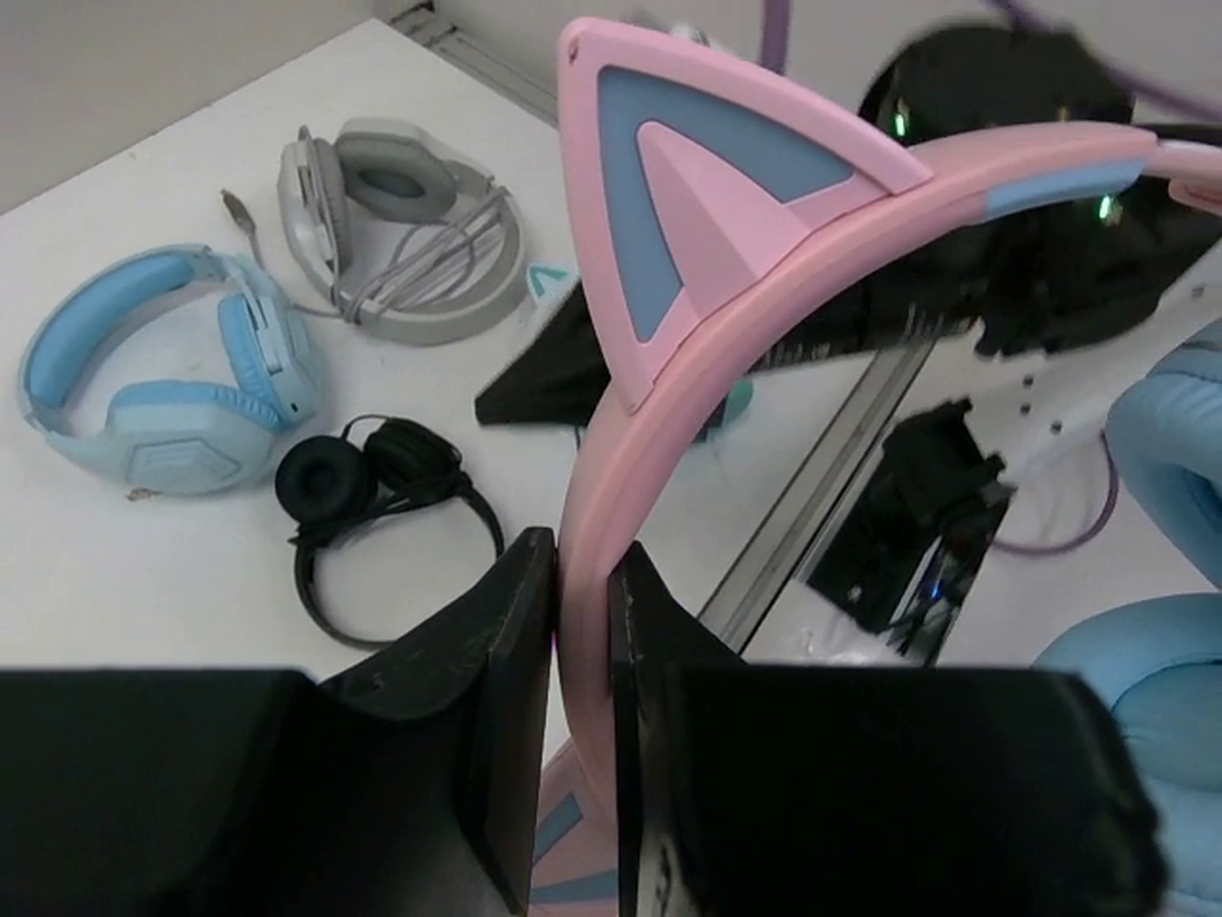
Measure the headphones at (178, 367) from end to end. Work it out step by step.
Physical span ≈ 18.7 cm
Edges: (86, 466), (266, 273)
Span in pixels = √((266 - 86)² + (466 - 273)²) = 264 px
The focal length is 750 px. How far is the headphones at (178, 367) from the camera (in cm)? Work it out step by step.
Depth = focal length × physical span / span in pixels = 750 × 18.7 / 264 = 53.1 cm
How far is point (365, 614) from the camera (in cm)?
54.1
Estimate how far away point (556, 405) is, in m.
0.32
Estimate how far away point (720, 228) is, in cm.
10.5
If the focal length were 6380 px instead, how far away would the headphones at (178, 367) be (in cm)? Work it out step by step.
Depth = focal length × physical span / span in pixels = 6380 × 18.7 / 264 = 451.9 cm
